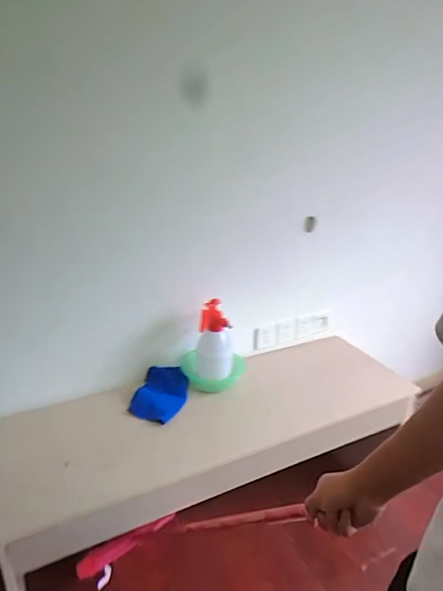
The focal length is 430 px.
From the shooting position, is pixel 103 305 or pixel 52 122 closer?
pixel 52 122

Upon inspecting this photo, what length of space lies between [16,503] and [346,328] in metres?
1.252

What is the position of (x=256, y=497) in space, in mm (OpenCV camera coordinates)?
(96, 546, 1157)

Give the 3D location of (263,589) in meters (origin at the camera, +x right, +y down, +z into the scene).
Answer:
(0.125, 0.870, 1.264)

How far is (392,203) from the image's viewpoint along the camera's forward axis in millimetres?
1666

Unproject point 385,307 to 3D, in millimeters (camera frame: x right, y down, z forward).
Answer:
(659, 48, 1728)

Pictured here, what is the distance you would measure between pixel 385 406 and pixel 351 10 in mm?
1064

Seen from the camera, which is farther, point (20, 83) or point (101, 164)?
point (101, 164)

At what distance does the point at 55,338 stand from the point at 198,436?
0.463 meters

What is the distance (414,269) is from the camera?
179.9 cm

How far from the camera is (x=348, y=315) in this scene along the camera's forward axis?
5.496 feet

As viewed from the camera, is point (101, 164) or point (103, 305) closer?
point (101, 164)

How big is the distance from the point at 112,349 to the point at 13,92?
0.860 metres

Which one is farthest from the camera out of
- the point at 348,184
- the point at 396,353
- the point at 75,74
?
the point at 396,353

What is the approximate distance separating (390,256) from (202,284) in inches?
32.90

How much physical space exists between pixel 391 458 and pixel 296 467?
30.68 inches

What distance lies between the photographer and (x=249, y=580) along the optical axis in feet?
4.201

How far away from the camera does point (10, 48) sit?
407 mm

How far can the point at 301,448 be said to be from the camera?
121.2cm

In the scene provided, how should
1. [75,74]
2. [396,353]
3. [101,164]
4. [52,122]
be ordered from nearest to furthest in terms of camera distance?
[75,74]
[52,122]
[101,164]
[396,353]

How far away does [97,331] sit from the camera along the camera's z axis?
1.213m

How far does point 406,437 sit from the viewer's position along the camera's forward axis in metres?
0.491

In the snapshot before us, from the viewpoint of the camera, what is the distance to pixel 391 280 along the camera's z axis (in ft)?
5.616
